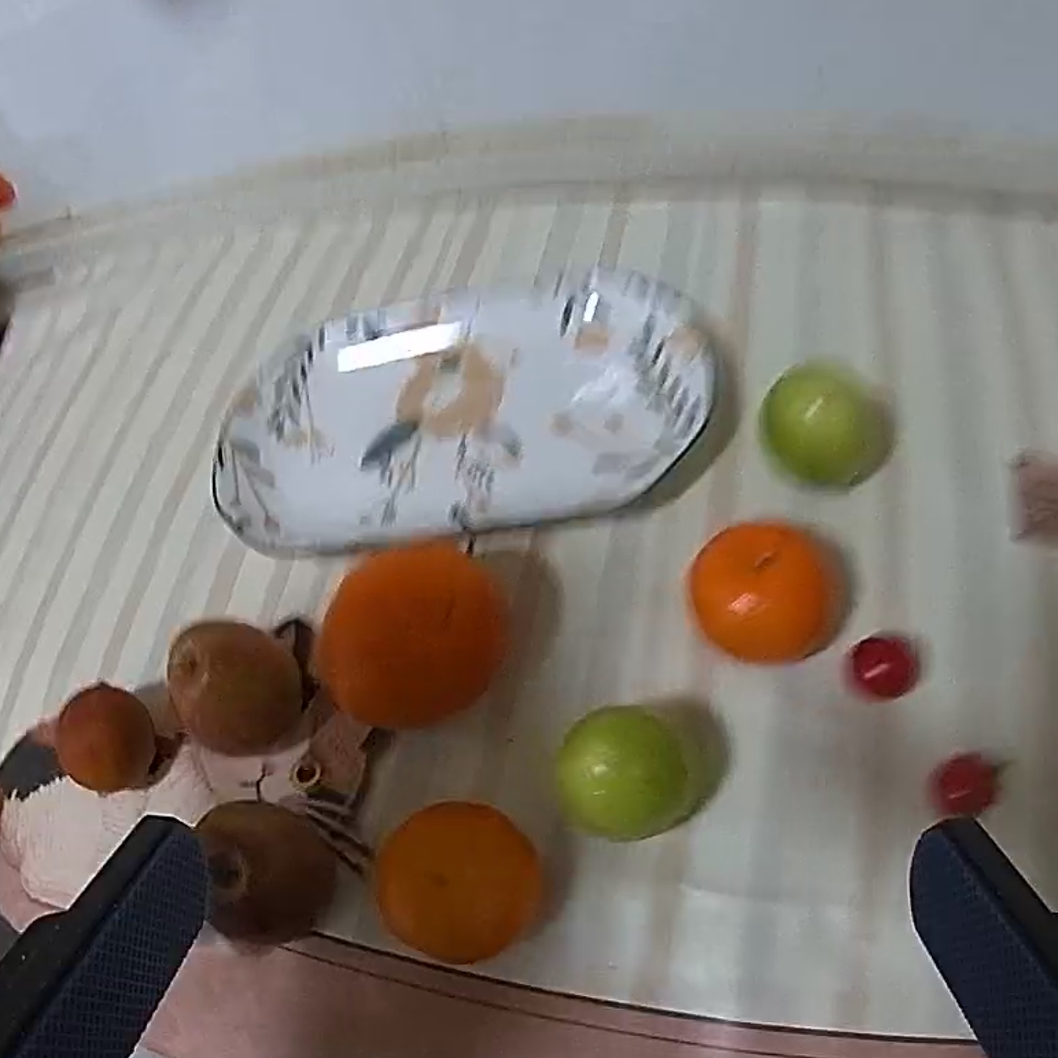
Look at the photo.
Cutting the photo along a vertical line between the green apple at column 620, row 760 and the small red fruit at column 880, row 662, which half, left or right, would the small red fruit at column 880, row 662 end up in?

right

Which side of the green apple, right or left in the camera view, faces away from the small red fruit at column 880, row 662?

left

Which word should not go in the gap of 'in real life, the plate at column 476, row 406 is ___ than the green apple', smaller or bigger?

smaller

